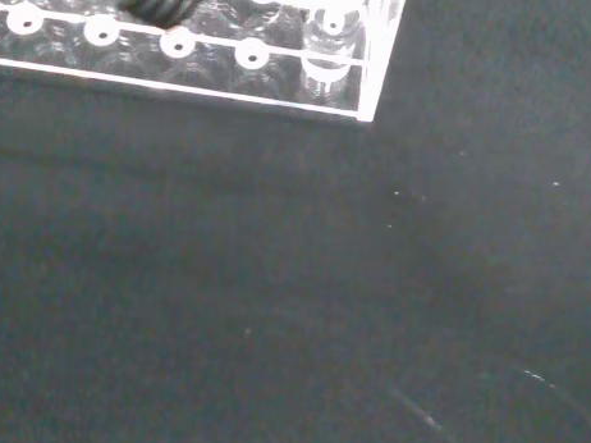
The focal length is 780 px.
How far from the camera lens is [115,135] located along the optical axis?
248 mm

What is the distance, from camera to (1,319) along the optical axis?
229 mm

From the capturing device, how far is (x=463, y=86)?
25.9cm

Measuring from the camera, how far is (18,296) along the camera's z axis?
231mm

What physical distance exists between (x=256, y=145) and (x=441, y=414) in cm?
10.0

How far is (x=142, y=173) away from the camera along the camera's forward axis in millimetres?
245

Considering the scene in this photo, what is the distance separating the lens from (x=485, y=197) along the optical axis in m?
0.246

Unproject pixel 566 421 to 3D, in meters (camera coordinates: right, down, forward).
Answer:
(0.078, 0.058, 0.225)

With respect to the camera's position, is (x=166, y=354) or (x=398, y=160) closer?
(x=166, y=354)

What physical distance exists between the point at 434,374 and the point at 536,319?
0.119 feet

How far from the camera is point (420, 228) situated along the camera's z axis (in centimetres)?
24.2

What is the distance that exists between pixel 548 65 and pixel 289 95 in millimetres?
89

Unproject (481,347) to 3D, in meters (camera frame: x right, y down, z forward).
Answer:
(0.055, 0.038, 0.231)

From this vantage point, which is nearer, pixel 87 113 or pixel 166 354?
pixel 166 354

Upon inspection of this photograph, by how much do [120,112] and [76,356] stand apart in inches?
3.03

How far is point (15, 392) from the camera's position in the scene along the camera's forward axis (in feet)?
0.731

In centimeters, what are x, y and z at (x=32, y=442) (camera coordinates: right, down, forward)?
(-7.1, 6.0, 21.9)

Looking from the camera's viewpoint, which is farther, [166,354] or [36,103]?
[36,103]

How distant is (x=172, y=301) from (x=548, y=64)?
14.8 cm

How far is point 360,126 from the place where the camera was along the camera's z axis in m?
0.253

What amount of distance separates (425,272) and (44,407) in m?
0.115
